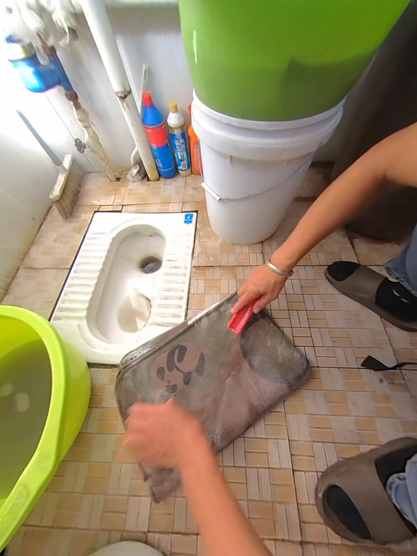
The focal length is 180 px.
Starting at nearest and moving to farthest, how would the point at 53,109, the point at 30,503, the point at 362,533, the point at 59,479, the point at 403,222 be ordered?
the point at 30,503, the point at 362,533, the point at 59,479, the point at 403,222, the point at 53,109

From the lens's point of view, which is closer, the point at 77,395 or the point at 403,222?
the point at 77,395

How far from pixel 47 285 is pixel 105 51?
64.4 centimetres

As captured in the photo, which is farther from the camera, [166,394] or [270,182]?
[166,394]

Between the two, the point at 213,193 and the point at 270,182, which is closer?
the point at 270,182

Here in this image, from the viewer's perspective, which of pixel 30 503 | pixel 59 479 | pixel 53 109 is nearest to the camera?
pixel 30 503

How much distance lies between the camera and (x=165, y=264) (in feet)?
2.019

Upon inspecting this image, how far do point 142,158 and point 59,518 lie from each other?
3.285 feet

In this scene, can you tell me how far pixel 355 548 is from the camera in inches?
12.56

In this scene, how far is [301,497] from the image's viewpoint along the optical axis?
0.355 metres

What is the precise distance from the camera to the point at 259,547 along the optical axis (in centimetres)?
19.2

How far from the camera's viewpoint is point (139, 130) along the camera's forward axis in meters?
0.604

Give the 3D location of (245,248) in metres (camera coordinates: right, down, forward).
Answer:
(0.127, -0.101, 0.612)

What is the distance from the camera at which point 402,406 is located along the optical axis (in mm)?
396

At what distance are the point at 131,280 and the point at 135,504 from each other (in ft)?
1.881

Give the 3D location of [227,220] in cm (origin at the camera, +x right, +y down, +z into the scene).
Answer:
(5.6, -17.2, 53.9)

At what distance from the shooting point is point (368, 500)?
0.302 meters

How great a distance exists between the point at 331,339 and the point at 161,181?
2.786 feet

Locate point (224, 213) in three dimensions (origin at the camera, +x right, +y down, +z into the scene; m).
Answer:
(0.047, -0.184, 0.519)

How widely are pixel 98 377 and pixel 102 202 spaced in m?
0.657

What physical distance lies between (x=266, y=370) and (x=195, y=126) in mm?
560

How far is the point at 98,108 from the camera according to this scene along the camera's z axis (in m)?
0.598

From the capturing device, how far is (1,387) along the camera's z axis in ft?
1.352
